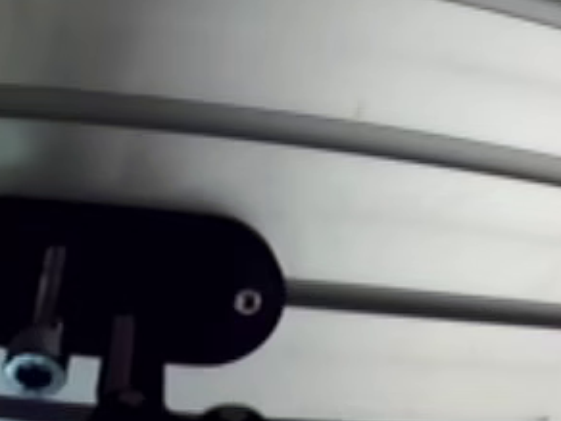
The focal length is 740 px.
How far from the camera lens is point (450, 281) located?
0.236 meters

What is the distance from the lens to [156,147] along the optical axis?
0.683ft

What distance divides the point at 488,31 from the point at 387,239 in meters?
0.072

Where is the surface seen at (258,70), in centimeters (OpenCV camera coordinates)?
(-0.6, -4.0, 20.6)

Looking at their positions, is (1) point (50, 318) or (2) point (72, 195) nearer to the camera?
(1) point (50, 318)

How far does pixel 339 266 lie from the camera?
228 millimetres

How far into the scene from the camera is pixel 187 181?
0.697ft

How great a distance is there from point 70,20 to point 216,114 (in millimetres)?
50

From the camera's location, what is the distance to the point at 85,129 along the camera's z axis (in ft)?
0.665

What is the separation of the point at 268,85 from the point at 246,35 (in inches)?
0.61

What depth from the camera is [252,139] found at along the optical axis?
213mm

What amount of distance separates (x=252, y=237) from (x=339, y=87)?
0.165ft

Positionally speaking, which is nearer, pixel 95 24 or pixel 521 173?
pixel 95 24

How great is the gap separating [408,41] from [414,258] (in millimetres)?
67

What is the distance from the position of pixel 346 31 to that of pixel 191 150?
5.7 cm

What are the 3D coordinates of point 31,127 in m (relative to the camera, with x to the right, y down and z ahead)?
(-0.070, -0.024, 0.200)

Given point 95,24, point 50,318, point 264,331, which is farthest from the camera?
point 264,331

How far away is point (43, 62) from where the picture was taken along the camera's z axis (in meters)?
0.195

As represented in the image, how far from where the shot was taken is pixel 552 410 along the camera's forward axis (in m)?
0.259

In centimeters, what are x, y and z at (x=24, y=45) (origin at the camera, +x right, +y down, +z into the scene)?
(-7.0, -4.7, 19.2)

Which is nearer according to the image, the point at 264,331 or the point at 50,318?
the point at 50,318

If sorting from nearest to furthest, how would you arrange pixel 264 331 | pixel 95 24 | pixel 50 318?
pixel 50 318
pixel 95 24
pixel 264 331

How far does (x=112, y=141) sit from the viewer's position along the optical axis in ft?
0.673
